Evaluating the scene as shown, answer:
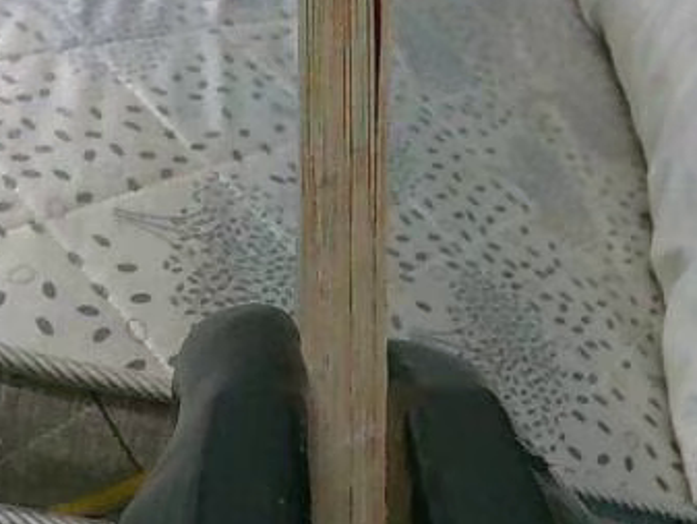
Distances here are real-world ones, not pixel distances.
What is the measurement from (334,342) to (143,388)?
0.836 ft

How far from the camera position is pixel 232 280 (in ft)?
1.235

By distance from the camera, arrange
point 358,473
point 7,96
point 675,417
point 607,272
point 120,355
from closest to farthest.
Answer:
point 358,473, point 120,355, point 7,96, point 675,417, point 607,272

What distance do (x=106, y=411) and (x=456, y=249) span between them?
223 millimetres

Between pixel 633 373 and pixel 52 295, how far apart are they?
1.020 ft

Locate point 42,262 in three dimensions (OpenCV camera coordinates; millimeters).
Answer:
(-126, 0, 337)

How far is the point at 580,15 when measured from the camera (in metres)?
0.831

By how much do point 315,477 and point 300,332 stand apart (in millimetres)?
15

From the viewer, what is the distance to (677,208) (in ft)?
1.814

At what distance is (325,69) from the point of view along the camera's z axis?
3.57 inches

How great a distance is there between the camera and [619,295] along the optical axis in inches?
20.51

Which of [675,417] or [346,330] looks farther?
[675,417]

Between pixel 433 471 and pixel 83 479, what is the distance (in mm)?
285

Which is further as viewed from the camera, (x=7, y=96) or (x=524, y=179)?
(x=524, y=179)

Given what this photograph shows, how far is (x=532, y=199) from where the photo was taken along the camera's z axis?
1.796ft

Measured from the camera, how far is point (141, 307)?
1.129ft

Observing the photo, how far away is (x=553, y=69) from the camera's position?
71.7cm

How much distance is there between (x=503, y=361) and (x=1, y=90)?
0.277m

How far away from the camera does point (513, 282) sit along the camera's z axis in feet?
1.548

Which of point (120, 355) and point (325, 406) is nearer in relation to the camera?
point (325, 406)

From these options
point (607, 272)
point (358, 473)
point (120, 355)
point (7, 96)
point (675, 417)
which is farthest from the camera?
point (607, 272)

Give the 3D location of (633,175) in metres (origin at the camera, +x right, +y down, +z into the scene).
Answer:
(0.211, -0.064, 0.651)

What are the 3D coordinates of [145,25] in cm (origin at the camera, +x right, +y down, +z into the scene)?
(-11.7, -13.6, 48.3)
